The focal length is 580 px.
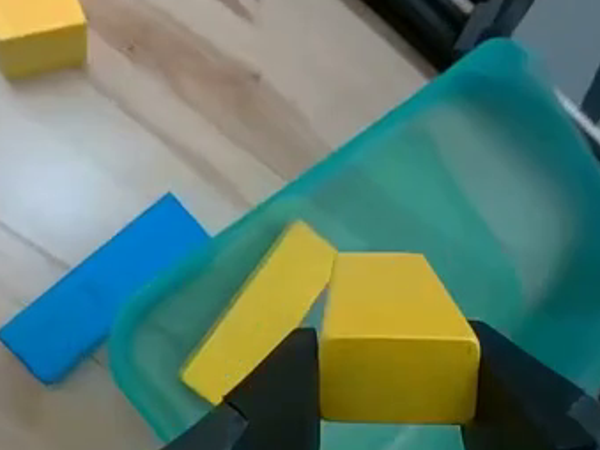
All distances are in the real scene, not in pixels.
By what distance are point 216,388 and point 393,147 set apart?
138 millimetres

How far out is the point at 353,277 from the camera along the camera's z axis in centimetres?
12.2

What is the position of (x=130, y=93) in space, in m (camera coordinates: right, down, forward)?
(-0.068, -0.052, 0.234)

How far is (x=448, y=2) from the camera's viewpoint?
27.4cm

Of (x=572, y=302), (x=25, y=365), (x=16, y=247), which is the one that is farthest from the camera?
(x=572, y=302)

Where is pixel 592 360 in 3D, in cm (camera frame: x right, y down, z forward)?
(12.0, 5.6, 22.8)

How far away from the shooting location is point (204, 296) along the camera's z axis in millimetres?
228

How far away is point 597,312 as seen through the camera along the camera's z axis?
24.4 centimetres

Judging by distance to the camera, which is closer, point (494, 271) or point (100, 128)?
point (100, 128)

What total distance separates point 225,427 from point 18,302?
0.167 m

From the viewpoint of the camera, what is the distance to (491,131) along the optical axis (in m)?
0.277

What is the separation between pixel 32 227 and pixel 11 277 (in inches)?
0.76

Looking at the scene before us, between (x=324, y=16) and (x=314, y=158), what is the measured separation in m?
0.069

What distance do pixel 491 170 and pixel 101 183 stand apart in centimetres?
18.3

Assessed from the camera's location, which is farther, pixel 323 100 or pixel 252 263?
pixel 323 100

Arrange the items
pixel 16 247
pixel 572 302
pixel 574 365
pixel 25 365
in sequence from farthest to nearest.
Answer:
pixel 572 302 → pixel 574 365 → pixel 16 247 → pixel 25 365

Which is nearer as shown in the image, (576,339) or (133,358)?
(133,358)

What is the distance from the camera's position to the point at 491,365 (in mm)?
83

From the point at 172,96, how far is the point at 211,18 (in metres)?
0.040

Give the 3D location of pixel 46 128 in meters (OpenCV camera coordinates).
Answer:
(-0.095, -0.036, 0.221)

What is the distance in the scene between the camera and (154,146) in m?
0.234

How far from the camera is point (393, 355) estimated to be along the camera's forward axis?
0.301 ft

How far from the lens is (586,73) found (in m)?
1.483
